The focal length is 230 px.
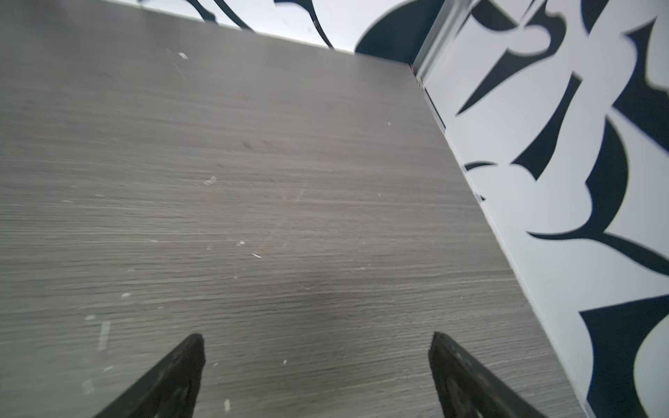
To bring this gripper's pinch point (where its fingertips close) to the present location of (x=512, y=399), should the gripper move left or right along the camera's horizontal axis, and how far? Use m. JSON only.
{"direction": "right", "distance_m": 0.050}

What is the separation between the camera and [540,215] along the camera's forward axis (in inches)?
11.87

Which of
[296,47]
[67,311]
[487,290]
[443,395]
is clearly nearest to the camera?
[443,395]

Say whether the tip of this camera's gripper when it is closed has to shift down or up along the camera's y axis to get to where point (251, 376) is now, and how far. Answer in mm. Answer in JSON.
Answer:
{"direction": "down", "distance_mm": 57}

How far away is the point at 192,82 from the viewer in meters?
0.30

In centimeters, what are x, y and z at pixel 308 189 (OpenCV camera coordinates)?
(-1.2, -2.2, 25.7)

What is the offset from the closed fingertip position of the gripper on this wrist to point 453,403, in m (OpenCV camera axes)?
(0.047, 0.011, -0.015)

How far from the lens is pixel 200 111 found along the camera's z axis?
0.915 feet

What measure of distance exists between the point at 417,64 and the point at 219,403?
59.9 cm

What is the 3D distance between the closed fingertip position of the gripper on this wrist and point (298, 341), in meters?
0.10

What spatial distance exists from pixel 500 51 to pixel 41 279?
580 mm

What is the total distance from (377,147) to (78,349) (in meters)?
0.34

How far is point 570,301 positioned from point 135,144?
19.79 inches

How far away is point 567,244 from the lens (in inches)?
10.79

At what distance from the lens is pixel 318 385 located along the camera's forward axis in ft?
0.56

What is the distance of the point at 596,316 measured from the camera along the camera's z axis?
249 millimetres

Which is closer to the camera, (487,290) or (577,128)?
(487,290)

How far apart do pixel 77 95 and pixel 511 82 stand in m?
0.55

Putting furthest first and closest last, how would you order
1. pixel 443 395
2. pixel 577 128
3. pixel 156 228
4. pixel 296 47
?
pixel 296 47, pixel 577 128, pixel 156 228, pixel 443 395

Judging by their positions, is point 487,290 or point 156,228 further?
point 487,290

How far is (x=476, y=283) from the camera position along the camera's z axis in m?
0.24

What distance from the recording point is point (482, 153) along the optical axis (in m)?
0.38

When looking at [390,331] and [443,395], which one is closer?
[443,395]

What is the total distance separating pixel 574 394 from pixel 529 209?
0.20m

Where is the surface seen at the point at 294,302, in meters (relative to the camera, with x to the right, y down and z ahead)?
(-0.021, 0.070, 0.194)

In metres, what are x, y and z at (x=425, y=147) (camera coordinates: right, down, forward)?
(0.158, -0.089, 0.347)

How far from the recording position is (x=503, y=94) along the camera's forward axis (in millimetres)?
351
